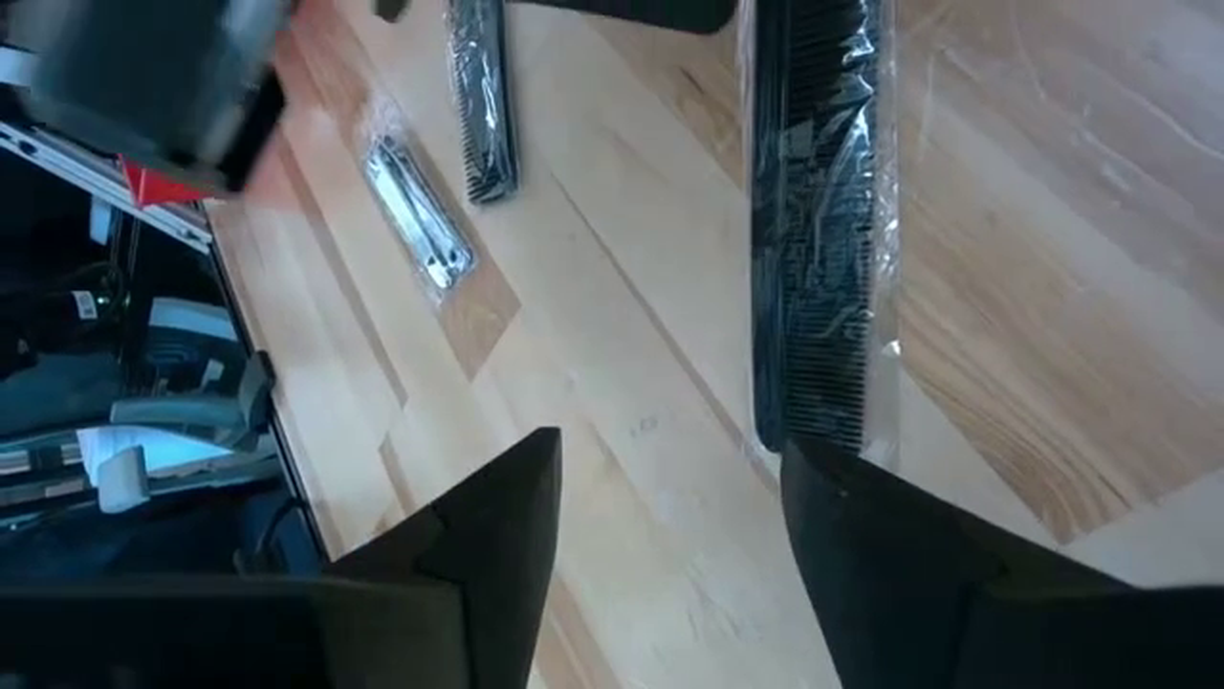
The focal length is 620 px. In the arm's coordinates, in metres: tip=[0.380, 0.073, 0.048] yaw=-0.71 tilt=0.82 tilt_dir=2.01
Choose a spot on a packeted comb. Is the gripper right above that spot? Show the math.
Packeted comb: pixel (813, 69)
Where the gripper would land: (816, 415)
Gap right in the picture ≈ -0.001 m
Gap up in the picture ≈ 0.081 m
Picture right, in the arm's axes = (cos(yaw), sin(yaw)) = (cos(-0.71), sin(-0.71)) = (0.758, -0.652)
Picture up, in the arm's axes = (-sin(yaw), cos(yaw)) = (0.652, 0.758)
Move = gap right * picture right + gap up * picture up = -0.001 * (0.758, -0.652) + 0.081 * (0.652, 0.758) = (0.052, 0.062) m
Goal = tip + move = (0.380, 0.073) + (0.052, 0.062) = (0.432, 0.135) m
Distance to move = sqrt(0.052^2 + 0.062^2) = 0.081 m
Lined up (within 0.02 m)? 0.081 >= 0.02, so no
